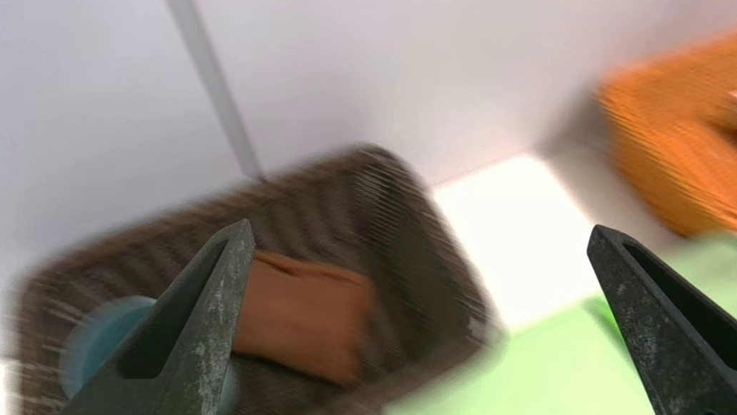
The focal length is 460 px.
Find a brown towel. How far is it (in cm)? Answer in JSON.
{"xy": [307, 300], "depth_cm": 34.0}
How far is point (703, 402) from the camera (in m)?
0.079
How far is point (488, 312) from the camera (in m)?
0.307
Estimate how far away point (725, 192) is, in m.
0.457
